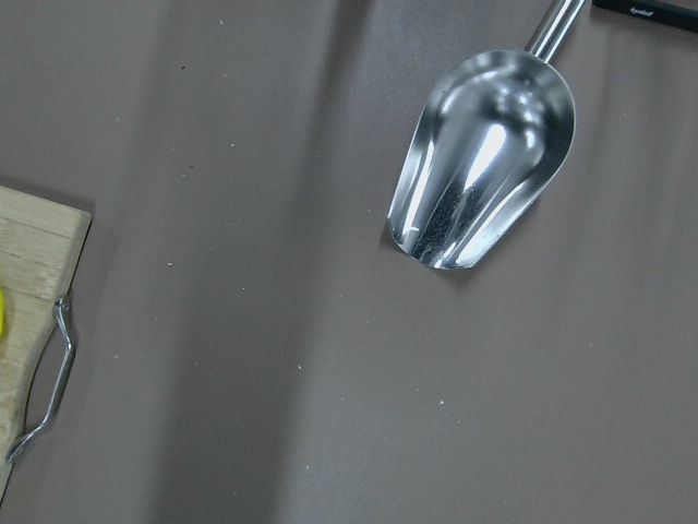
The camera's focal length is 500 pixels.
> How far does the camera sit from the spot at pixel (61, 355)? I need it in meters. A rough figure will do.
0.36 m.
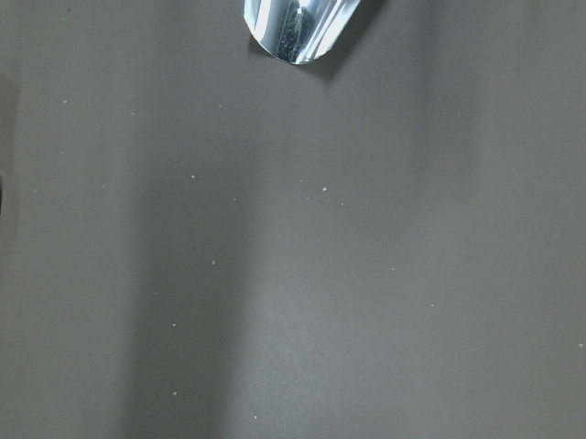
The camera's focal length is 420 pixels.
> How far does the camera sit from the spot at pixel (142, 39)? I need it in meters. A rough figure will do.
0.33 m.
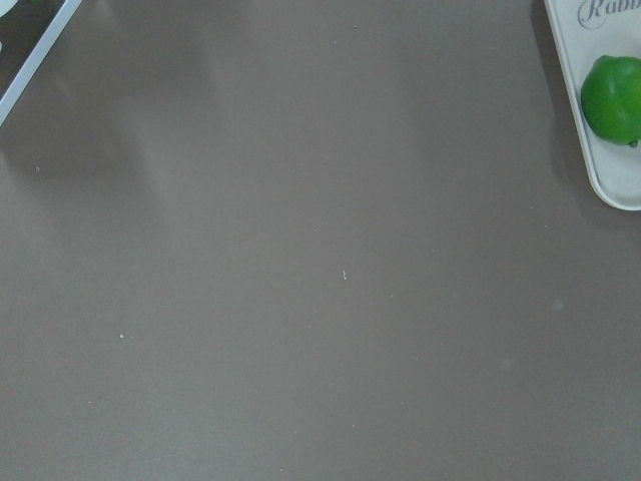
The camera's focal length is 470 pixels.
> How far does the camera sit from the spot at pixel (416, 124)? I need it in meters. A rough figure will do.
0.39 m.
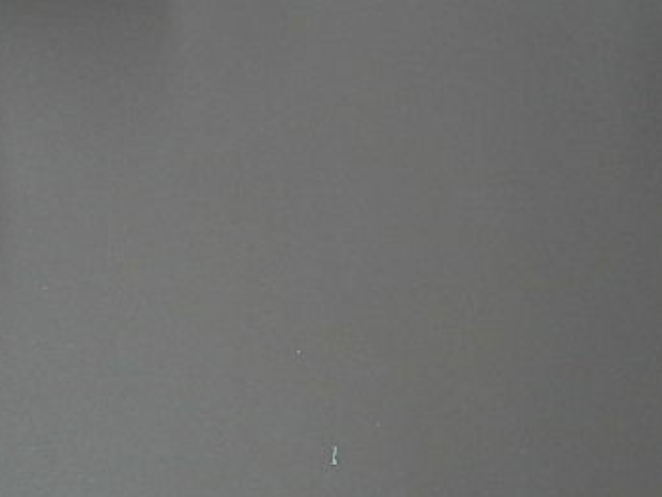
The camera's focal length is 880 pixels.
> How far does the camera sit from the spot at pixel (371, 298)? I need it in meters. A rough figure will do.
0.36 m.
